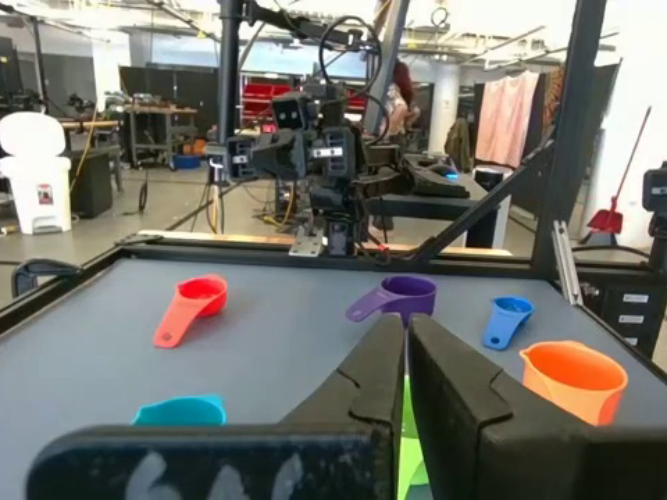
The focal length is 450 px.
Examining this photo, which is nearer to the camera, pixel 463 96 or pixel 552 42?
pixel 552 42

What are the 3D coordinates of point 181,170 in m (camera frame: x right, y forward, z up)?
(-1.818, 5.556, 0.962)

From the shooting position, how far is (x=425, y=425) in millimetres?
84

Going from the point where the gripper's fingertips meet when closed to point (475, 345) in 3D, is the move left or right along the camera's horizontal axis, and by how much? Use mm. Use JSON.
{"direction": "right", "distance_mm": 153}

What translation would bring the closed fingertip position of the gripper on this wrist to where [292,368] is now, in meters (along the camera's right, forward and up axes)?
(-0.059, 0.356, -0.102)

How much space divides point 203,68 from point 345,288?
16.359 feet

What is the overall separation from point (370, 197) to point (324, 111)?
0.741 feet

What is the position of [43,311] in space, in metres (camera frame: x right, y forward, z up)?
(-0.349, 0.565, -0.075)

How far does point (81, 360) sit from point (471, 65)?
15.425 ft

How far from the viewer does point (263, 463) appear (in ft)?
0.12

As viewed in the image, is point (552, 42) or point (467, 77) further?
point (467, 77)

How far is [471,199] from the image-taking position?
1.13 meters

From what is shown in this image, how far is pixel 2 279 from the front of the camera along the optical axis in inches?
108.61

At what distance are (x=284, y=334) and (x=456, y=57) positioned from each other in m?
4.54

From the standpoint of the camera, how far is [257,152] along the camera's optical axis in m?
0.56

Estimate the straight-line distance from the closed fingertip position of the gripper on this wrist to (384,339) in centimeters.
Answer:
2.2

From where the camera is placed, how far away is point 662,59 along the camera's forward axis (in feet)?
10.66

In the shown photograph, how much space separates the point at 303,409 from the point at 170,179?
5784 millimetres

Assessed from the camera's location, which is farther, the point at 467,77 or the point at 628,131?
the point at 467,77

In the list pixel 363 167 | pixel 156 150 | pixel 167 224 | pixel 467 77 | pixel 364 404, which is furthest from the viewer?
pixel 156 150

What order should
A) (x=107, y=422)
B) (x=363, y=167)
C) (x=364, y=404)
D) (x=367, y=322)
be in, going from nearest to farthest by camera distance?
1. (x=364, y=404)
2. (x=107, y=422)
3. (x=367, y=322)
4. (x=363, y=167)

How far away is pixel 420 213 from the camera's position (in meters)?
1.13

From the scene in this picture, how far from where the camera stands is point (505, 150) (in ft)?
15.30

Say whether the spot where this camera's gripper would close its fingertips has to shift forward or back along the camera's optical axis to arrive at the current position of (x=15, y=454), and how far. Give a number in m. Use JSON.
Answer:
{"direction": "forward", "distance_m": 0.234}

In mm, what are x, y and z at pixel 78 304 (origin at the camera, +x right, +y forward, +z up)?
(-322, 590, -70)

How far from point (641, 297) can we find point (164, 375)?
776mm

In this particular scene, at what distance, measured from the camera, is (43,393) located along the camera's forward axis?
41.3 centimetres
